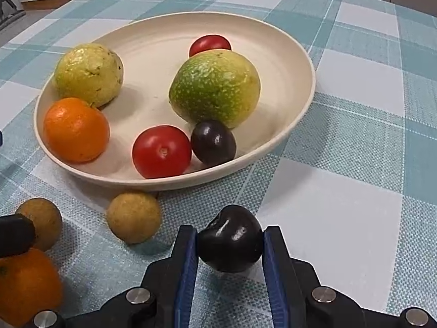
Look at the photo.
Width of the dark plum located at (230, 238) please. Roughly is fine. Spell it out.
Twenty-six millimetres.

